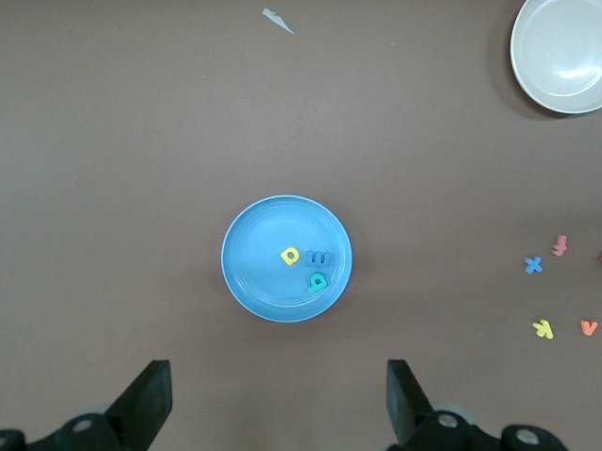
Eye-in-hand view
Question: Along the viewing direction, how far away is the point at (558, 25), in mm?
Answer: 532 mm

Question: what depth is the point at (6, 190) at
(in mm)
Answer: 559 mm

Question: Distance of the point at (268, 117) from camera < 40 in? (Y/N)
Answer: Y

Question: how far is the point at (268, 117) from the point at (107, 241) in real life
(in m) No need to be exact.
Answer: 0.32 m

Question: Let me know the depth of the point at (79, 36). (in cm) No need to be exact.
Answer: 53 cm

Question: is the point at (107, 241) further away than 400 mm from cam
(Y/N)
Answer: Y

